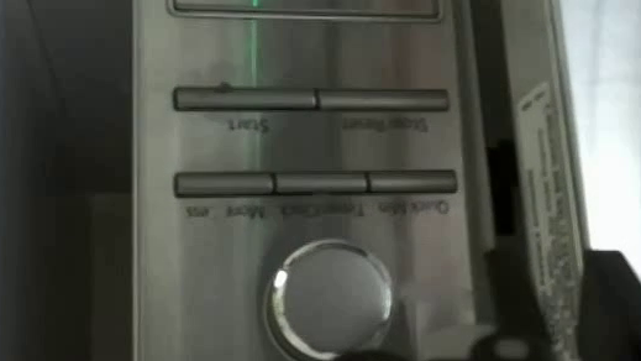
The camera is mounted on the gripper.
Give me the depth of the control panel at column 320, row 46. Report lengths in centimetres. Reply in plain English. Maybe 23.1 cm.
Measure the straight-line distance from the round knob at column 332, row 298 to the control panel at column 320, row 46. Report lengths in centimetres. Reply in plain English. It comes to 6.7 cm.
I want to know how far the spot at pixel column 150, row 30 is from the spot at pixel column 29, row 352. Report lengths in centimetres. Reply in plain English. 15.1 cm or so.
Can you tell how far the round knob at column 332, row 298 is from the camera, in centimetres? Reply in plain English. 20.1 cm or so.
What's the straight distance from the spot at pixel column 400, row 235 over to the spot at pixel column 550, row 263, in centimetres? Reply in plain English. It's about 3.7 cm.
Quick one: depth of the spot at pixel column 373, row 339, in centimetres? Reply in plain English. That's 20.2 cm.
